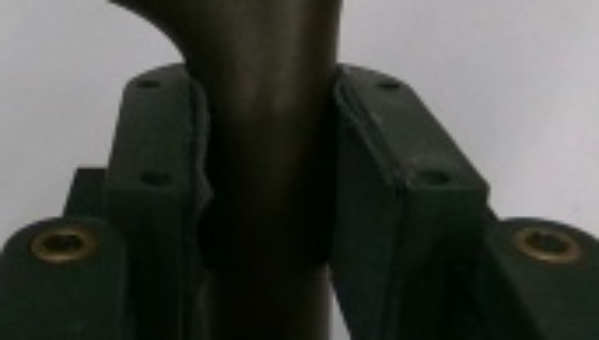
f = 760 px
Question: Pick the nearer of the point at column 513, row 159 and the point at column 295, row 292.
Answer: the point at column 295, row 292

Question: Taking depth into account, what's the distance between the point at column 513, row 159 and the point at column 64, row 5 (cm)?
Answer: 11.8cm

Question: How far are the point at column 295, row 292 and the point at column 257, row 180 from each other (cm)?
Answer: 1.5cm

